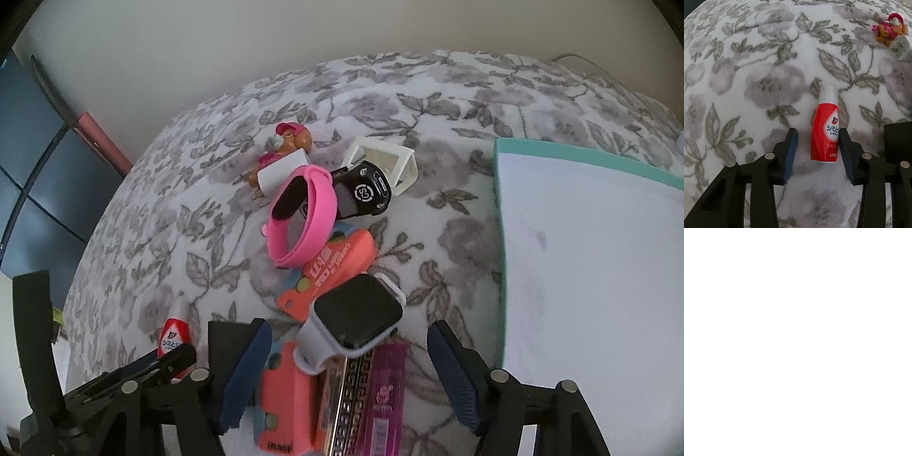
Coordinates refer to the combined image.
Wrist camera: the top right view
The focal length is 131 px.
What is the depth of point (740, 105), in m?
0.13
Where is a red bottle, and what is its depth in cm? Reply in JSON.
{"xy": [825, 136], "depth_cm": 10.6}
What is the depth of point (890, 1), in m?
0.26
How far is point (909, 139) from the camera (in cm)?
9.2
